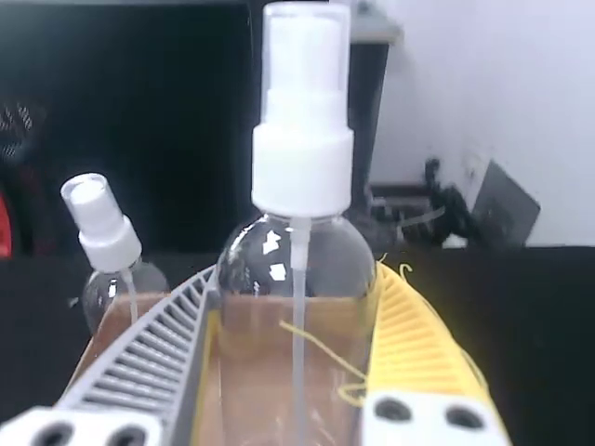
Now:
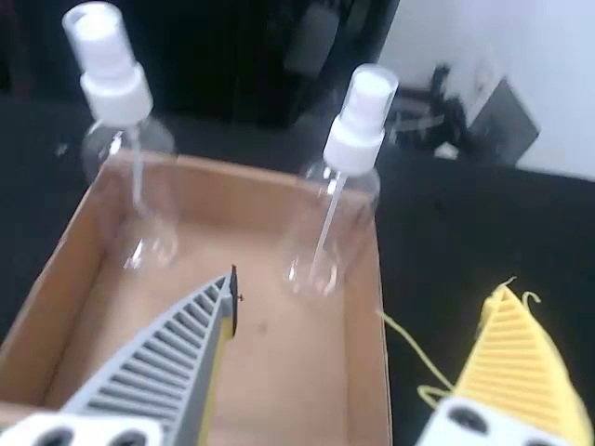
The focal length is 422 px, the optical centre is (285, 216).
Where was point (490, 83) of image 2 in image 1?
[480, 167]
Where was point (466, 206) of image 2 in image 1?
[467, 293]
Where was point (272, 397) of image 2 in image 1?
out of view
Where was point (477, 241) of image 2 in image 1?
[486, 326]
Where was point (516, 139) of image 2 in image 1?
[520, 217]
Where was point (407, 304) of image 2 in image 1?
hidden
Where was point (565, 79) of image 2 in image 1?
[550, 154]
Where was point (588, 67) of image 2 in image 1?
[568, 139]
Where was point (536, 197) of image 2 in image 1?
[537, 272]
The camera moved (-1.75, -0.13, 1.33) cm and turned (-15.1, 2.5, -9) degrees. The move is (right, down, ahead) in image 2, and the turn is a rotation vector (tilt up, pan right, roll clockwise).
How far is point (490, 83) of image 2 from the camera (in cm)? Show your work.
Same point in image 1: (480, 167)
Lens distortion: small
Without the rotation = (480, 167) rotated by (15.1, -2.5, 9) degrees = (483, 83)
Disparity in x = 483 - 490 = -7 px, too small to triangulate
Estimated depth: about 138.2 cm
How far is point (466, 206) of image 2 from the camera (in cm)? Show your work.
Same point in image 1: (467, 293)
Lens distortion: small
Without the rotation = (467, 293) rotated by (15.1, -2.5, 9) degrees = (437, 206)
Disparity in x = 437 - 466 = -29 px
Pixels from centre = 437 - 285 = 152 px
Depth = (focal length * move right - pixels from centre * move ahead) / disparity = (422 * (-1.75) - 152 * 1.33) / (-29) = (-738.5 - 202.16) / (-29) = -940.66 / (-29) = 32.4 cm
